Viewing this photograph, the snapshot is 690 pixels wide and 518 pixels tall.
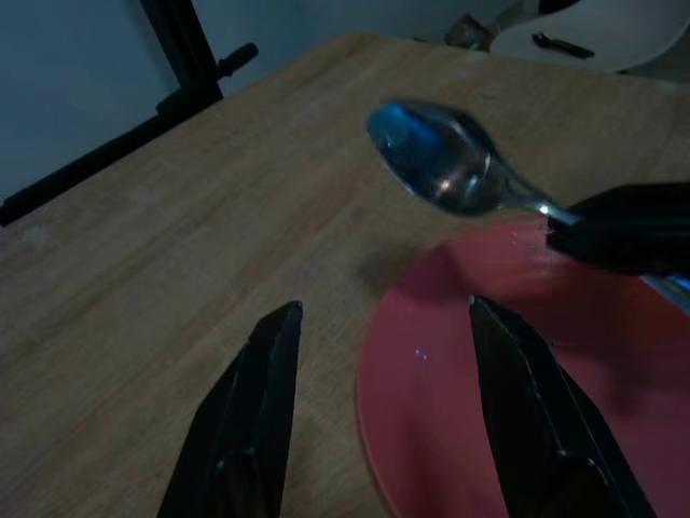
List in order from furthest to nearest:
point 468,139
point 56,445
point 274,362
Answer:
point 56,445 → point 468,139 → point 274,362

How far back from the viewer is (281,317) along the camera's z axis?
0.10 m

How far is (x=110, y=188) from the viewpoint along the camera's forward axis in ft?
1.29

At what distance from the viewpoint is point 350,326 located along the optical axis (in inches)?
10.00

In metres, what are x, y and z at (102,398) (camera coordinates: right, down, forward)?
(-0.139, 0.079, 0.247)

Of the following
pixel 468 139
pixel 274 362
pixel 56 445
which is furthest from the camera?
pixel 56 445

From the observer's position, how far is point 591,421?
0.07 meters

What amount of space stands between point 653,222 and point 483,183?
6.0 centimetres

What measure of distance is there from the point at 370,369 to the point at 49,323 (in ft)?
0.73

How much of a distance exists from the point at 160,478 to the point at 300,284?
12.9 centimetres

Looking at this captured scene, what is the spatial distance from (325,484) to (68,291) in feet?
0.76

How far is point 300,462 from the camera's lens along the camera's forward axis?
20.6 centimetres

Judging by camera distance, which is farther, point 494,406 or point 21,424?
point 21,424

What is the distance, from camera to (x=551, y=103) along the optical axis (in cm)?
38.5

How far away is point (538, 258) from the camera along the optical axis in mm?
252

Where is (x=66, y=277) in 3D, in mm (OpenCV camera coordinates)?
(-206, 15, 319)

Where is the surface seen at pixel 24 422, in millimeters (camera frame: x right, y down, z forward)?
(-180, 91, 243)

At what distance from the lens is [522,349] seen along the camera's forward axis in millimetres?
81

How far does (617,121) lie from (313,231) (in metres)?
0.26

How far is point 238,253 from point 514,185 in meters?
0.20

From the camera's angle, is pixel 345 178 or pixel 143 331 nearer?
pixel 143 331

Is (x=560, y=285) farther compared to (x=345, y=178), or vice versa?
(x=345, y=178)

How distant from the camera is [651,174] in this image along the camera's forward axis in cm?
30.5
